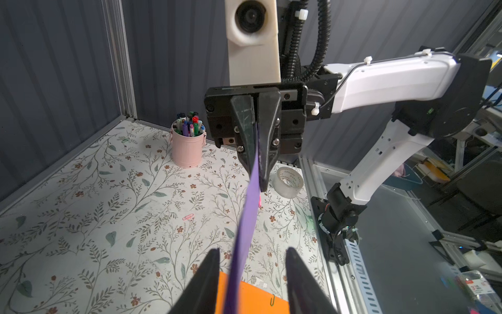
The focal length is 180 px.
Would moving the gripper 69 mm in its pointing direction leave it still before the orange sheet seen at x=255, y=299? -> Yep.
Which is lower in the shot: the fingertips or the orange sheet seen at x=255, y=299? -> The orange sheet seen at x=255, y=299.
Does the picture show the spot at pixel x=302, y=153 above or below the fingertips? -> Above.
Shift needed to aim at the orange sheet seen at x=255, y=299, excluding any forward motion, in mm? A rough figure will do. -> 9 to the right, then 321 down
